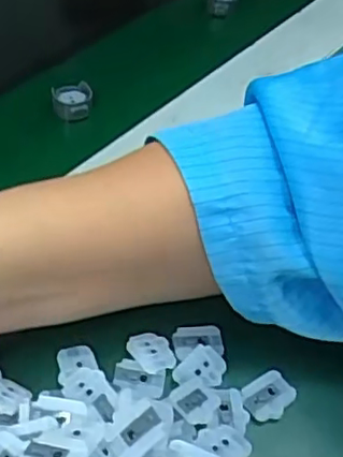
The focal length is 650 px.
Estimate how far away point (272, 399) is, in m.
0.27
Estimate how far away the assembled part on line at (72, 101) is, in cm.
43.4
